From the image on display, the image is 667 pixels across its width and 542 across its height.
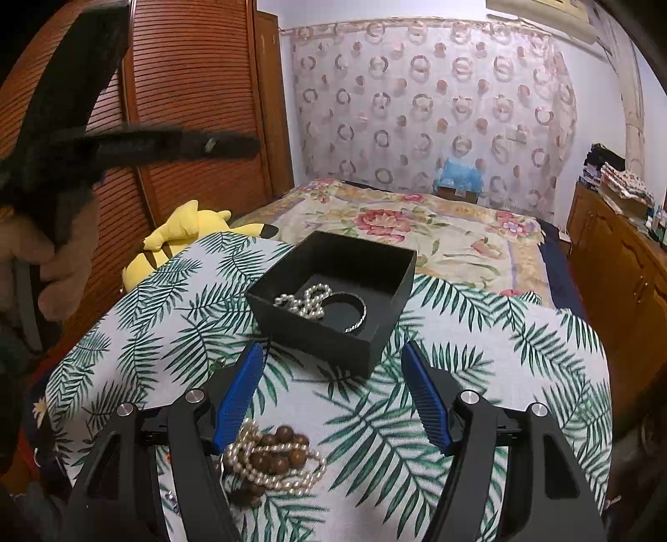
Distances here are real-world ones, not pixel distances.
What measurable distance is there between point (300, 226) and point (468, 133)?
1.46 meters

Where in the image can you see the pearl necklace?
[305,300]

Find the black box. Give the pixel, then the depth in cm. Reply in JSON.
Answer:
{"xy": [377, 338], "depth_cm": 19.3}

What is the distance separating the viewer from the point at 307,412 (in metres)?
0.19

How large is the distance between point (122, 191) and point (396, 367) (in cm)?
102.9

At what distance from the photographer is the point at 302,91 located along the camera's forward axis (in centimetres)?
177.6

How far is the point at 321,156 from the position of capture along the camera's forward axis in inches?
82.85

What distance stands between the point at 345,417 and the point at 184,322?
22.8 centimetres

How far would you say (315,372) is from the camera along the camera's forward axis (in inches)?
8.73

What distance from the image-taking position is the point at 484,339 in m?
0.23

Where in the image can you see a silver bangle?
[353, 311]

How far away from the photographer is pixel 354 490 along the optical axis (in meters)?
0.14

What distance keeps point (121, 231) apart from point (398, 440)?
3.433 feet

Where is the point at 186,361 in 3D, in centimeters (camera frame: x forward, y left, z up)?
(23.6, 15.7, -8.7)

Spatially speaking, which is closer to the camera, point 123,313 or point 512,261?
point 123,313

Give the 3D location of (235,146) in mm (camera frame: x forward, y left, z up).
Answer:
(135, 60, 83)

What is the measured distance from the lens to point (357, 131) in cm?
182.6

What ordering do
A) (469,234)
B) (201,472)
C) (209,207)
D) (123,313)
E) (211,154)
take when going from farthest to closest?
(209,207)
(469,234)
(123,313)
(211,154)
(201,472)

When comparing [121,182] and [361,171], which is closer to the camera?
[121,182]

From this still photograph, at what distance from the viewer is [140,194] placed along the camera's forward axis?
0.74 m
